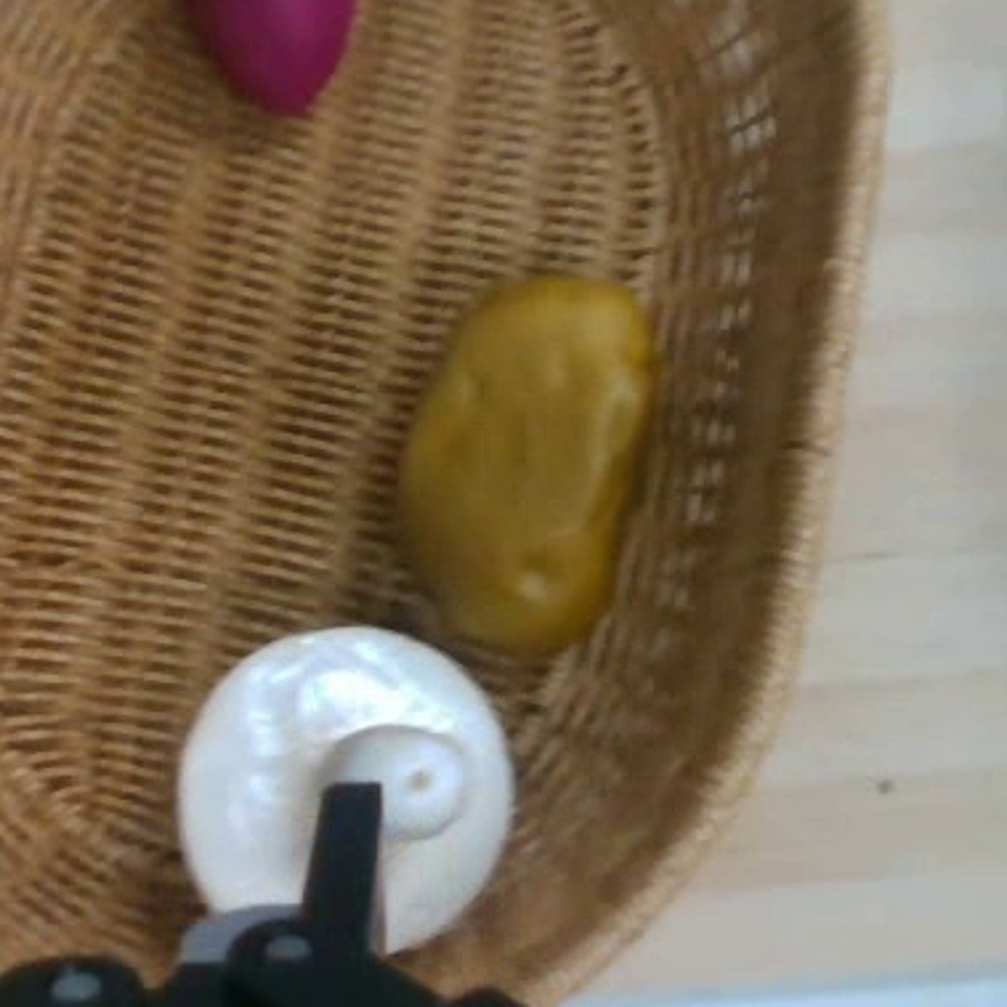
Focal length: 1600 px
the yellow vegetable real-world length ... 89 millimeters
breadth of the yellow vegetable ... 53 millimeters
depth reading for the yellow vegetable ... 369 millimeters
